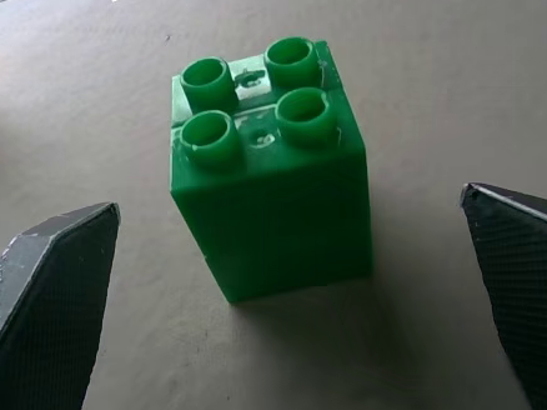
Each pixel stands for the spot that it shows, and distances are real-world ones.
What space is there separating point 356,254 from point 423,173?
3.3cm

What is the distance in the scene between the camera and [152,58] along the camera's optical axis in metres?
0.189

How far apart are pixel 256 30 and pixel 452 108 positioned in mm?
84

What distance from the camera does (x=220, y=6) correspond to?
20.1 cm

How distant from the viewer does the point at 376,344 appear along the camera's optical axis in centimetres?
9.8

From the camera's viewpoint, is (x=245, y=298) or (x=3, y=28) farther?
(x=3, y=28)

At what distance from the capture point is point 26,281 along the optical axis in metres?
0.064

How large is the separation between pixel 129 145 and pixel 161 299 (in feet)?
0.200

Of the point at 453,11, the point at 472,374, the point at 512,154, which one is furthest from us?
the point at 453,11

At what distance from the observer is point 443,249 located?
0.107 meters

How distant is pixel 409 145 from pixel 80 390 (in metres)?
0.094

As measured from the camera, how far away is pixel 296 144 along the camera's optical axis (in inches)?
3.32

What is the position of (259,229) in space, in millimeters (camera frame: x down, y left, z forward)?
(4, 3, 90)

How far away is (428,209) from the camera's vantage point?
114 mm

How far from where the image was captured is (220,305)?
0.366 ft

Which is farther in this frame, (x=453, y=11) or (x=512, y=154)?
(x=453, y=11)

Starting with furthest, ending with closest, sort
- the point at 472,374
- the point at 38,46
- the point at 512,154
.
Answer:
the point at 38,46 > the point at 512,154 > the point at 472,374

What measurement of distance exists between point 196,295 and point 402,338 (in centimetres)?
4.6

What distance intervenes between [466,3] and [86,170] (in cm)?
13.6

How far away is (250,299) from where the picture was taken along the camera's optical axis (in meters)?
0.110

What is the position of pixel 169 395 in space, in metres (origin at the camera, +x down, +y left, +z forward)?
(0.039, 0.021, 0.100)

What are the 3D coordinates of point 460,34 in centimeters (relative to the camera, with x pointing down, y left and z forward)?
(-5.3, -5.8, 15.3)

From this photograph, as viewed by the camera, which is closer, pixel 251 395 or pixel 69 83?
pixel 251 395
